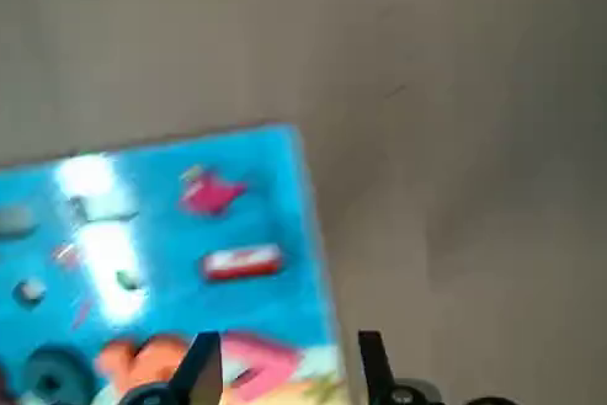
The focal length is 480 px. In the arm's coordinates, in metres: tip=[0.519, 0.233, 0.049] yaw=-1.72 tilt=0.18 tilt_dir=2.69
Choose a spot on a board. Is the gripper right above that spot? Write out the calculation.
Board: pixel (145, 219)
Spot straight below the gripper: (302, 289)
Offset right in the image ≈ -0.062 m
Offset up in the image ≈ 0.030 m
Image right, in the arm's axes = (cos(yaw), sin(yaw)) = (cos(-1.72), sin(-1.72)) = (-0.149, -0.989)
Image up, in the arm's axes = (-sin(yaw), cos(yaw)) = (0.989, -0.149)
Move = offset right × image right + offset up × image up = -0.062 × (-0.149, -0.989) + 0.030 × (0.989, -0.149) = (0.039, 0.057) m
Target = tip + move = (0.519, 0.233) + (0.039, 0.057) = (0.558, 0.290) m
Length of the move = √(0.039² + 0.057²) = 0.069 m
Lined up (within 0.02 m)? 0.069 ≥ 0.02, so no
